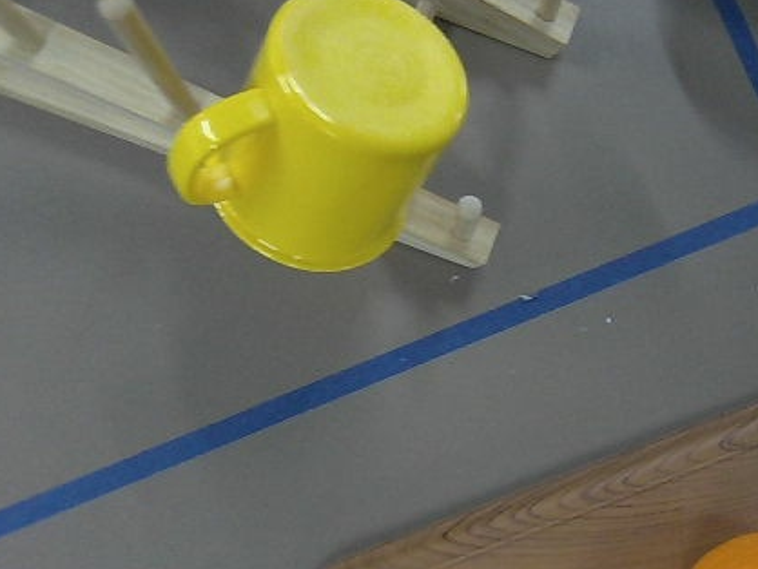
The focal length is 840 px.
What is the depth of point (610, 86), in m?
0.370
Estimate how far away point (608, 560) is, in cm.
32.5
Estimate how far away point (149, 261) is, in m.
0.347
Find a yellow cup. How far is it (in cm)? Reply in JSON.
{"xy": [310, 162], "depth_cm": 25.1}
